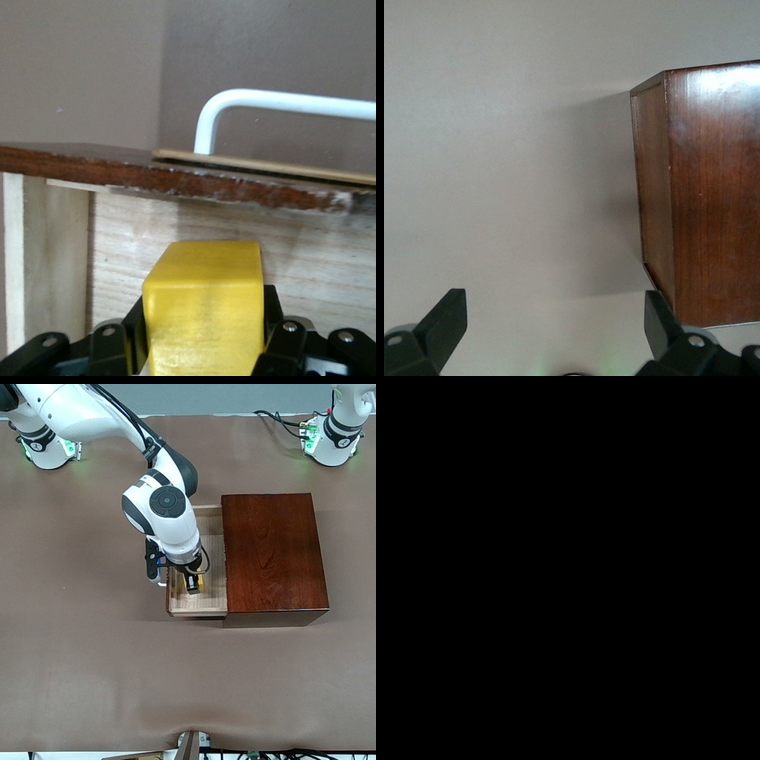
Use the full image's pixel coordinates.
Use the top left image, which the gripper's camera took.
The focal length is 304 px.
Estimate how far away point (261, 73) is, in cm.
25.9
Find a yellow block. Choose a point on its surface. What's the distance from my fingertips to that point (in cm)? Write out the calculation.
Where the fingertips would meet: pixel (209, 299), depth ~ 16.4 cm
Yellow block: pixel (203, 310), depth ~ 12.5 cm
Forward = object depth - fingertip depth = 12.5 - 16.4 = -3.9 cm
Right of the fingertips ~ 0.0 cm
Down from the fingertips ~ -1.0 cm
Distance = sqrt(forward**2 + right**2 + down**2) = sqrt((-3.9)**2 + 0.0**2 + (-1.0)**2) = 4.0 cm
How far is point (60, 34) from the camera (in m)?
0.27
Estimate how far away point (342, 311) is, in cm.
17.2
